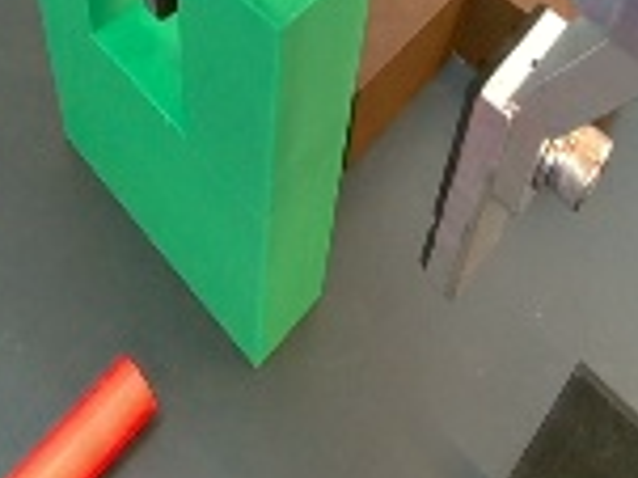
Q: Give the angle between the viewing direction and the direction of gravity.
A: 37°.
